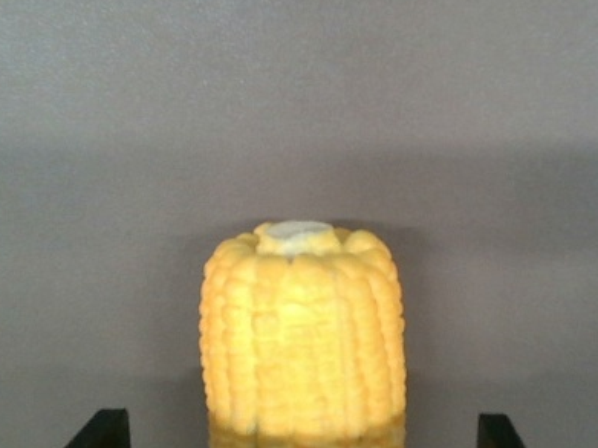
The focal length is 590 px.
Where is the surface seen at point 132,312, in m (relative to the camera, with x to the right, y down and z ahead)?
(-0.049, 0.026, 0.182)

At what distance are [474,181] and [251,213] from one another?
0.064 meters

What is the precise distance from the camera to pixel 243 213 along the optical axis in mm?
172

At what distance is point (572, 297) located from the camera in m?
0.168

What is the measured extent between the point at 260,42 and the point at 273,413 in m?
0.097

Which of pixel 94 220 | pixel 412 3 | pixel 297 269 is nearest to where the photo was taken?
pixel 297 269

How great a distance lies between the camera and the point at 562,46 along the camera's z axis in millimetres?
155

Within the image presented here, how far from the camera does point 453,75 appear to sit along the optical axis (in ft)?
0.523

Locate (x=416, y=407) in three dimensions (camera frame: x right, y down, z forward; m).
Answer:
(0.036, 0.056, 0.179)

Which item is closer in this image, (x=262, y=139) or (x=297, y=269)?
(x=297, y=269)

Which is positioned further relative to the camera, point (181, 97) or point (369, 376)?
point (181, 97)

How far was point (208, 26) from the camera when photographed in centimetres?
16.3

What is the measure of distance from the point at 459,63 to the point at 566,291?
73 millimetres

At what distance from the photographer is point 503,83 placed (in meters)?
0.158

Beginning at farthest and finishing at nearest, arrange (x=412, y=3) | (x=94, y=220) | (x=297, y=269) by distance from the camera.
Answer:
1. (x=94, y=220)
2. (x=412, y=3)
3. (x=297, y=269)

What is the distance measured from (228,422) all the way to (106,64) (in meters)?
0.102

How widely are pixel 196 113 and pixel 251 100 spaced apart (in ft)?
0.053

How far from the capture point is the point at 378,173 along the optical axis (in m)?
0.167

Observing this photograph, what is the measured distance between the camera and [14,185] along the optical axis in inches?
6.98

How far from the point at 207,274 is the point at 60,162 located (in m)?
0.062

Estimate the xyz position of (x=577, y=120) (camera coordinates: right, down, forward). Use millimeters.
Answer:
(78, -29, 158)

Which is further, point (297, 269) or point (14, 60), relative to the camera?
point (14, 60)

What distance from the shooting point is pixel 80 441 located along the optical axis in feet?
0.445
